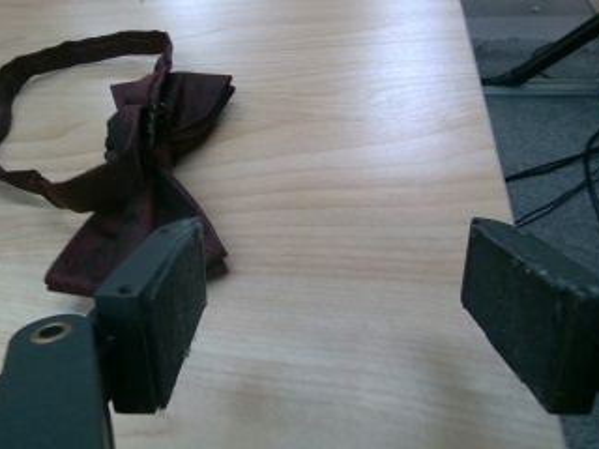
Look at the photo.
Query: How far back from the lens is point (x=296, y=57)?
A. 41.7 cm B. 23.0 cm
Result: B
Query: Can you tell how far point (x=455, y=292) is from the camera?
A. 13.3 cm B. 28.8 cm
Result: A
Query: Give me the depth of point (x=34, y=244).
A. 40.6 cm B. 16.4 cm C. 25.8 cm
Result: B
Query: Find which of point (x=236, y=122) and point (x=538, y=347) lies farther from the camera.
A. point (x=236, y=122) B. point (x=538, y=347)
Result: A
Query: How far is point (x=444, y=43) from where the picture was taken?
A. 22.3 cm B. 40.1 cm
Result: A
